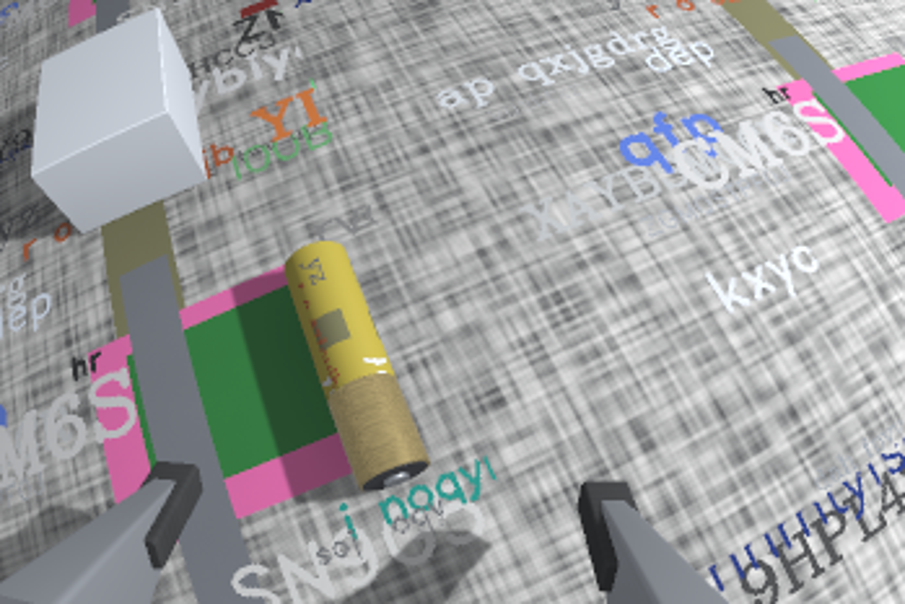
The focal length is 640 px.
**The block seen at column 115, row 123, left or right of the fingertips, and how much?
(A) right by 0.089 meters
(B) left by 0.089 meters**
(B)

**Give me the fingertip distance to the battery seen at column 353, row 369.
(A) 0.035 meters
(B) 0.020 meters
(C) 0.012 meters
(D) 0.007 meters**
(A)

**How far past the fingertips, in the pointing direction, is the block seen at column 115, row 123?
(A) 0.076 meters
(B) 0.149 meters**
(A)

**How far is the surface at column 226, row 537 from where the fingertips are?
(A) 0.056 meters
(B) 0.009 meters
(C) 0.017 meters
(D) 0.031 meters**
(A)

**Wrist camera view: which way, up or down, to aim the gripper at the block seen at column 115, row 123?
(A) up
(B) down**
(A)

